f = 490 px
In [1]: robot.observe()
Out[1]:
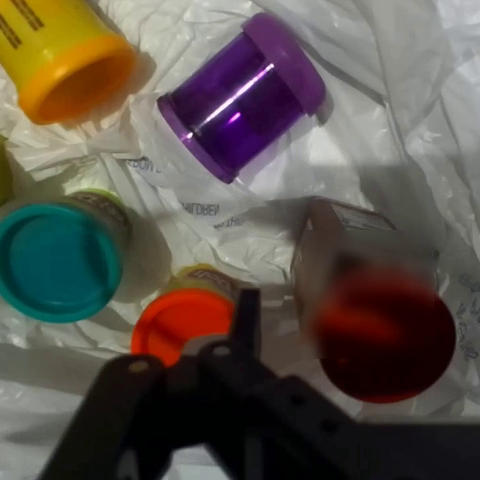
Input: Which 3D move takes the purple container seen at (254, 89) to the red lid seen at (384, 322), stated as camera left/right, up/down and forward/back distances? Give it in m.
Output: 0.043 to the right, 0.085 down and 0.041 back
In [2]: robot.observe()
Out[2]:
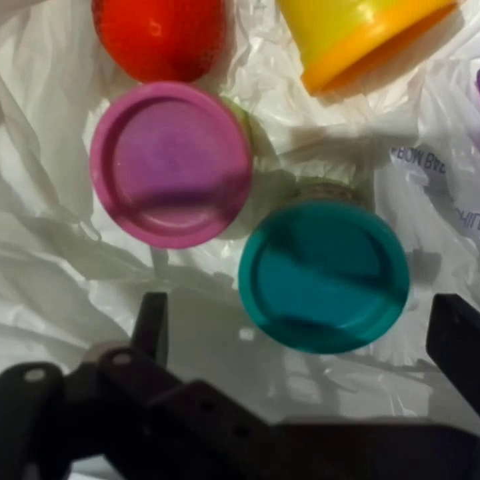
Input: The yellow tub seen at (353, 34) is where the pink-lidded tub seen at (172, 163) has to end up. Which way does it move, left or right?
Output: right
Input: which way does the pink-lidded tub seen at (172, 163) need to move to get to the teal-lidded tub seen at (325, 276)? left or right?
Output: right
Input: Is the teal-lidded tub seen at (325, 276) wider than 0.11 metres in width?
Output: no
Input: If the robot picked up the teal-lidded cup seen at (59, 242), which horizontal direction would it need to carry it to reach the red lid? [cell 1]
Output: right
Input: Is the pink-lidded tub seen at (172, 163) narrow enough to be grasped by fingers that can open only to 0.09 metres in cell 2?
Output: yes
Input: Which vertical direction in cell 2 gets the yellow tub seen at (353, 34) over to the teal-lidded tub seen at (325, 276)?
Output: down
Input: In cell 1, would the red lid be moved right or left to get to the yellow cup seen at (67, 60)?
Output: left
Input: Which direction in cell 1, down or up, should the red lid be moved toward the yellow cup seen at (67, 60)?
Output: up
